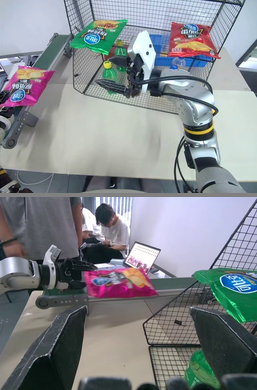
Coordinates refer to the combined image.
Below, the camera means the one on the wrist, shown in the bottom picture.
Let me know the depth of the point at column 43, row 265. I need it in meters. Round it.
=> 0.37
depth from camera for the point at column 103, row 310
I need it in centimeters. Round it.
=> 51
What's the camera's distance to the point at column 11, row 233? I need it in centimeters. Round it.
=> 88
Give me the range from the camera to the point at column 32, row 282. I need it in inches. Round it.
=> 14
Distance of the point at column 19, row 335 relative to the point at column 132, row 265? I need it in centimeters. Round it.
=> 89
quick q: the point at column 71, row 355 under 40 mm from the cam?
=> no
